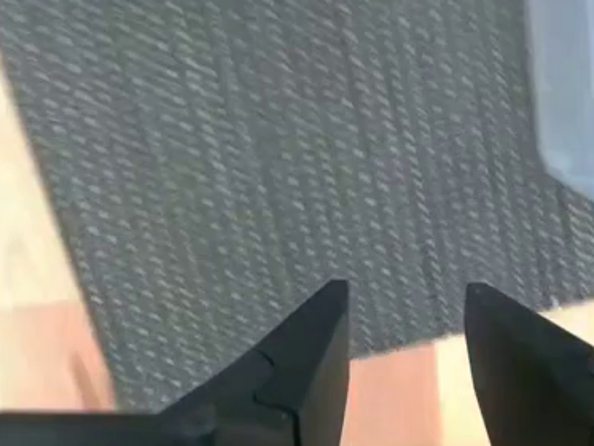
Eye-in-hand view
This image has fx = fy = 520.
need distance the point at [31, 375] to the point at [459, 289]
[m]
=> 0.187
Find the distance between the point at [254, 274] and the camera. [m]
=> 0.221
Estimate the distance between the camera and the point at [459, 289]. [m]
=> 0.221
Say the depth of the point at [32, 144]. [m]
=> 0.212
